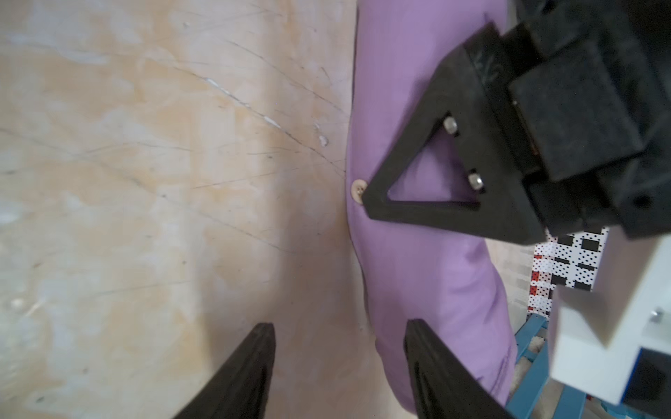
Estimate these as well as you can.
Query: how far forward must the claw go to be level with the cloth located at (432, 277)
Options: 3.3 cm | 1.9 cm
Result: 3.3 cm
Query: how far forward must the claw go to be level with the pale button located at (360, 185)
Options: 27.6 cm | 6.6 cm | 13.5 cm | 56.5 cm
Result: 6.6 cm
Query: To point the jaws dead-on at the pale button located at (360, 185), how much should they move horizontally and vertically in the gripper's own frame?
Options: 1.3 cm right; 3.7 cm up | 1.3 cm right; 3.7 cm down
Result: 1.3 cm right; 3.7 cm up
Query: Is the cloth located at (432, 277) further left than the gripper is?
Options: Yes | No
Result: No
